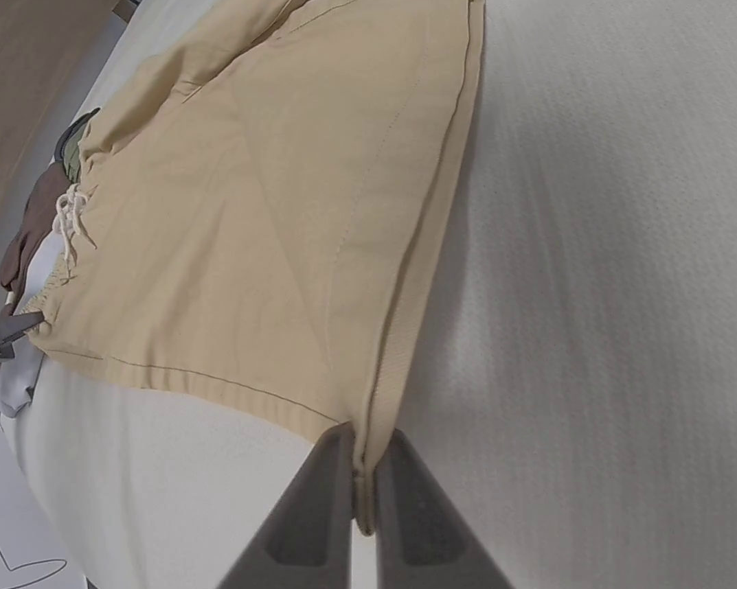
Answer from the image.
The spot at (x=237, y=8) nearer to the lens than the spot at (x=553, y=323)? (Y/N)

N.

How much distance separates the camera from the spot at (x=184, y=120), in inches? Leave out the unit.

9.3

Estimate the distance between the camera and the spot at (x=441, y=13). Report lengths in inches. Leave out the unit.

5.2

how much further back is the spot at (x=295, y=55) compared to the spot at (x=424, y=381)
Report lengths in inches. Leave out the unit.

2.4

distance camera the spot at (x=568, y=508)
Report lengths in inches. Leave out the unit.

3.3

